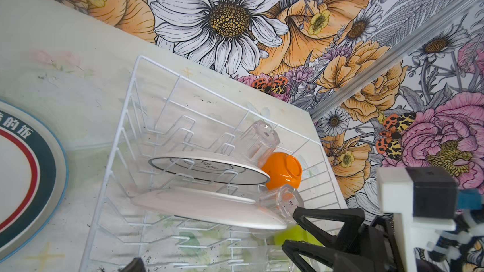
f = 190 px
1. The orange bowl at 282,166 doesn't move. Which way, right or left, does the rack at 176,116 need to travel in the image to reach it?
(A) right (B) left
A
2. Which way does the plate at 20,167 need to move, left or right, to be horizontally centred in the photo?
(A) right (B) left
A
3. If someone slid the rack at 176,116 over to the orange bowl at 282,166, would it travel up or down in the frame?
(A) down (B) up
A
4. Would the gripper fingertips undershoot the plate at 20,167 given a forward move of 90 millimetres?
(A) No (B) Yes
B
5. The rack at 176,116 is fixed. To meet it, should the plate at 20,167 go farther from the camera or closer to the camera? Pick one of those two.
(A) farther (B) closer
A
6. Tell me whether the plate at 20,167 needs to go down or up in the image to reach the rack at 176,116.
(A) up (B) down
A
7. Depth check: is the orange bowl at 282,166 closer to or farther from the camera than the plate at 20,167 is? Pick closer or farther.
(A) farther (B) closer
A
